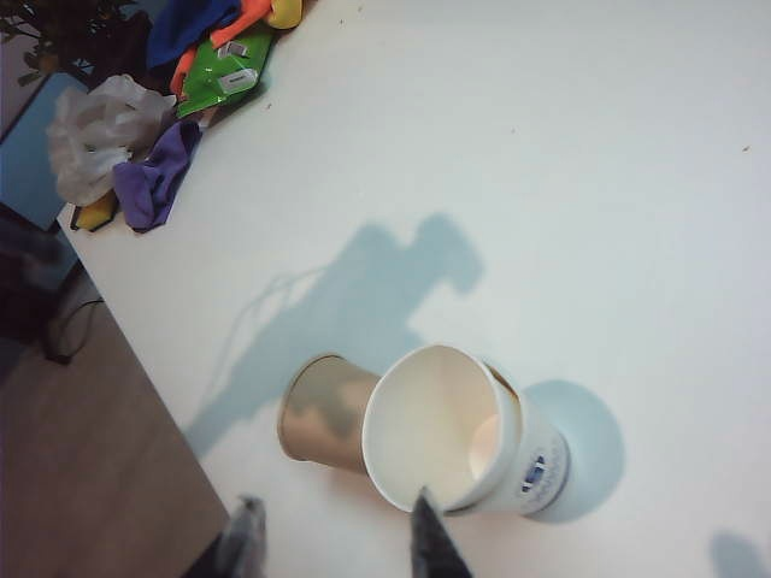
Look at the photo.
Distance from the claw tips to the brown cup is estimated at 25.6 centimeters.
